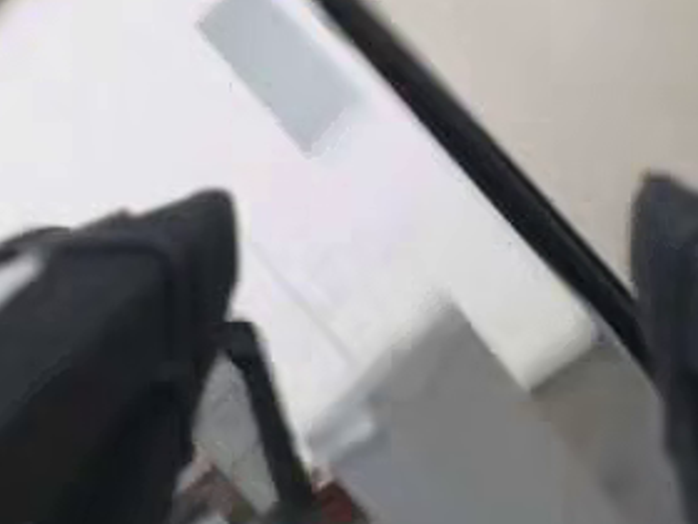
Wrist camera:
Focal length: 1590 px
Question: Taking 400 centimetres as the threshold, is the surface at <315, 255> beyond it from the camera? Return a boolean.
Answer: False

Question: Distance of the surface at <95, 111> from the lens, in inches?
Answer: Roughly 88.7 inches.

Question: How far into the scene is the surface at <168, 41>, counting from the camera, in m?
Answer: Estimated at 2.185 metres.

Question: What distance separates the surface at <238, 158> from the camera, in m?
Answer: Roughly 2.200 metres.

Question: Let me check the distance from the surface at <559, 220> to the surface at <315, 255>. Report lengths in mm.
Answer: Around 1347 millimetres, point to point.

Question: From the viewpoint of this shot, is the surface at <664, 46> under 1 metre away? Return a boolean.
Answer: False

